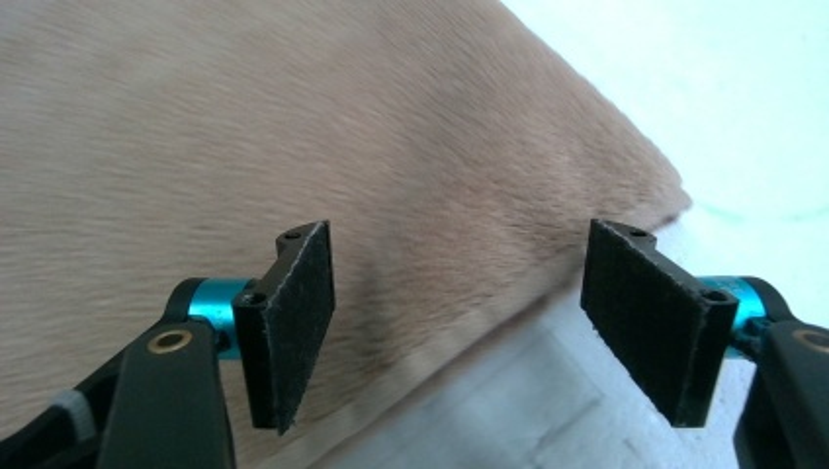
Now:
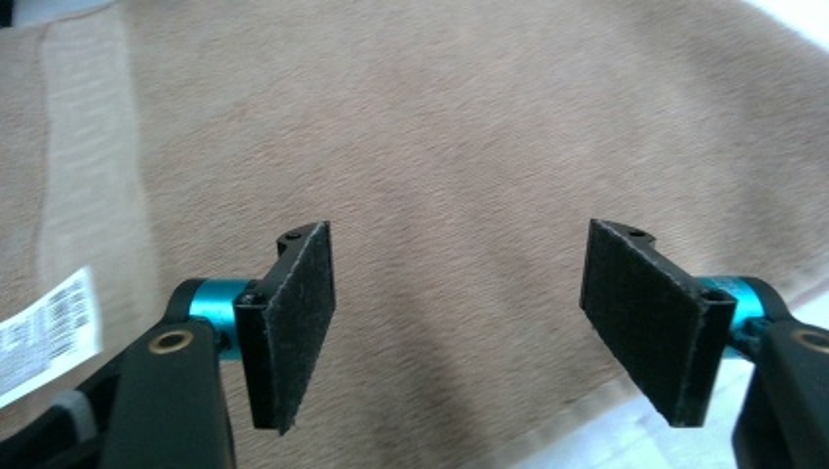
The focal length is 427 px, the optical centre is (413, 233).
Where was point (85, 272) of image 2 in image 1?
out of view
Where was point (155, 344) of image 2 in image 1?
on the gripper
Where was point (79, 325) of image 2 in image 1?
out of view
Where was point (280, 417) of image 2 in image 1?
on the gripper
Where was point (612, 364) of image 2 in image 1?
[394, 342]
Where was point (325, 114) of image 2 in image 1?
[83, 74]
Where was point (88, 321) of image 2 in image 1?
out of view
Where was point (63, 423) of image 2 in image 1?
on the gripper
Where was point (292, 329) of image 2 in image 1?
on the gripper
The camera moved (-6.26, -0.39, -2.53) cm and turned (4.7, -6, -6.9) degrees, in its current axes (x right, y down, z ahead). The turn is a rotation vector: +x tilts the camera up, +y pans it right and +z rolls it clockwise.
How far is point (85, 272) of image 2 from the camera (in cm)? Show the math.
In image 1: out of view, so can't triangulate
Depth ≈ 18.3 cm
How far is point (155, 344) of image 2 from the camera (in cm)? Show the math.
In image 1: it moves with the camera, so can't triangulate
Depth ≈ 6.4 cm
